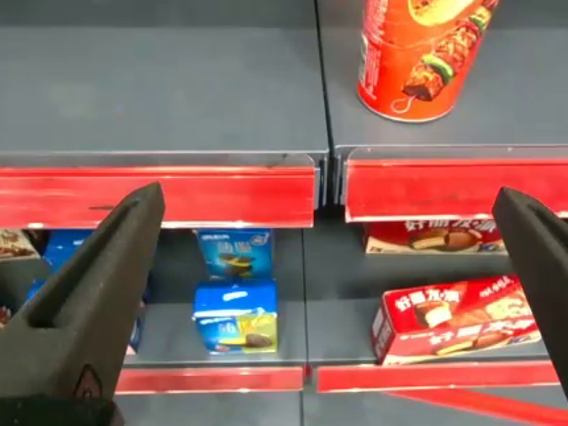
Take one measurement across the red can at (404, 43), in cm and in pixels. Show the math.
Physical span ≈ 6.9 cm
Edge pixels: (361, 41), (478, 49)
Apparent span = √((478 − 361)² + (49 − 41)²) = 117 px
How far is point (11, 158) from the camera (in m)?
0.270
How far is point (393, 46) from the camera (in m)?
0.246
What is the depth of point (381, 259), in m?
0.673
